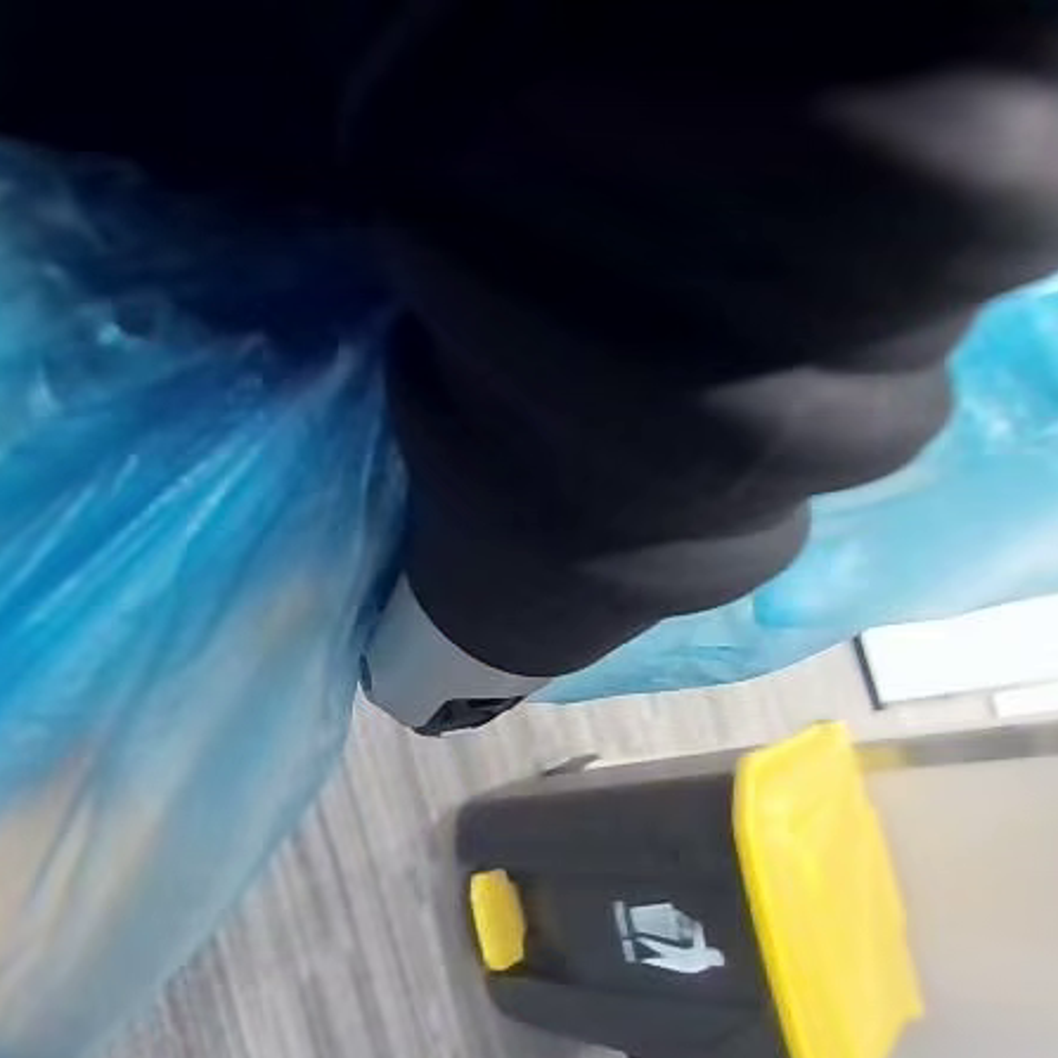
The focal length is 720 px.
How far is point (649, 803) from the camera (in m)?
0.773
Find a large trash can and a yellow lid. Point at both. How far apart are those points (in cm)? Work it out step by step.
Large trash can: at (694, 912), depth ≈ 73.4 cm
Yellow lid: at (822, 888), depth ≈ 71.3 cm
Difference in the image plane ≈ 12.3 cm
Depth difference = 73.4 - 71.3 = 2.1 cm
Total distance = √(difference in the image plane² + depth difference²) = √(12.3² + 2.1²) = 12.5 cm
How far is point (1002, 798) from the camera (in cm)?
82.0
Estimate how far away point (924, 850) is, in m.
0.870
